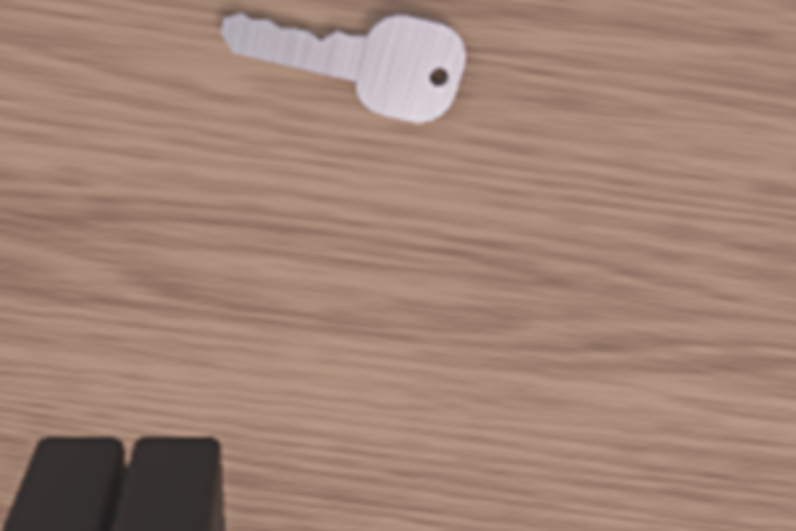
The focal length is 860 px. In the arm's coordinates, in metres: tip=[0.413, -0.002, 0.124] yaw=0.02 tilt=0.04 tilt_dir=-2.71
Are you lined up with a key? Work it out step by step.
Key: pixel (365, 60)
Spot straight below the gripper: (215, 213)
Offset right in the image: about 0.031 m
Offset up in the image: about 0.034 m
Image right, in the arm's axes = (cos(yaw), sin(yaw)) = (cos(0.02), sin(0.02)) = (1.000, 0.020)
Image up, in the arm's axes = (-sin(yaw), cos(yaw)) = (-0.020, 1.000)
Move = offset right * image right + offset up * image up = 0.031 * (1.000, 0.020) + 0.034 * (-0.020, 1.000) = (0.030, 0.035) m
New position = tip + move = (0.413, -0.002) + (0.030, 0.035) = (0.443, 0.033) m
Distance to move = sqrt(0.030^2 + 0.035^2) = 0.046 m
Lined up (within 0.02 m)? 0.046 >= 0.02, so no
